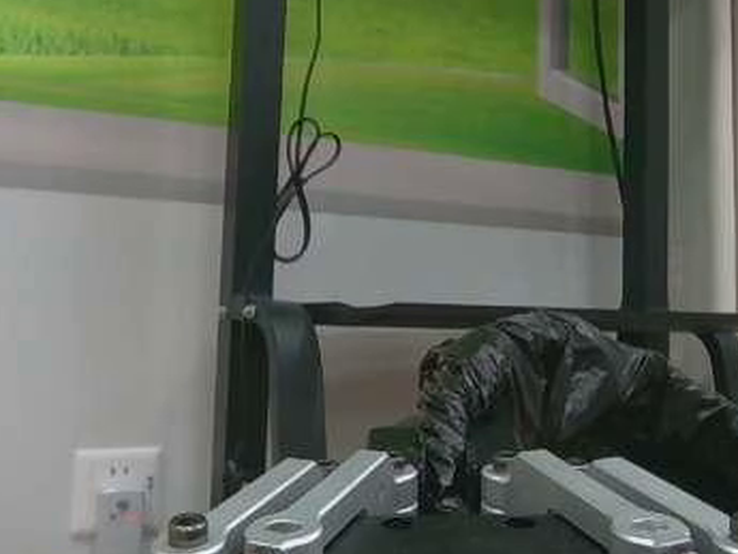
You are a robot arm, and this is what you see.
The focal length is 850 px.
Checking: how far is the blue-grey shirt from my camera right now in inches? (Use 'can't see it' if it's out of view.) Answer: can't see it
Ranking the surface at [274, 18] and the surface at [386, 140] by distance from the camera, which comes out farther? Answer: Seen from the camera, of the surface at [274, 18] and the surface at [386, 140] the further one is the surface at [386, 140].
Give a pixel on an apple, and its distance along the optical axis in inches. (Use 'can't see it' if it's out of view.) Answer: can't see it
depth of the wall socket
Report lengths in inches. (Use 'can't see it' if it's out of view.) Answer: Relative to the camera, the wall socket sits at a depth of 33.5 inches.
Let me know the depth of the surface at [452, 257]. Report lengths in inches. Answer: Seen from the camera, the surface at [452, 257] lies at a depth of 40.8 inches.
